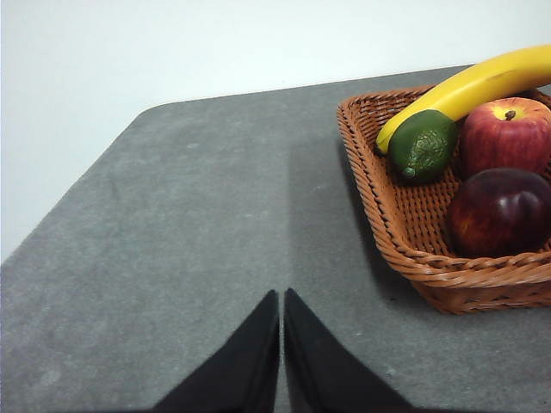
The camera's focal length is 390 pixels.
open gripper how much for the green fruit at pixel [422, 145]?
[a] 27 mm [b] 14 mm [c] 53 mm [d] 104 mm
[c]
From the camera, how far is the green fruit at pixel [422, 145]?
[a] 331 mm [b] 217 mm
[a]
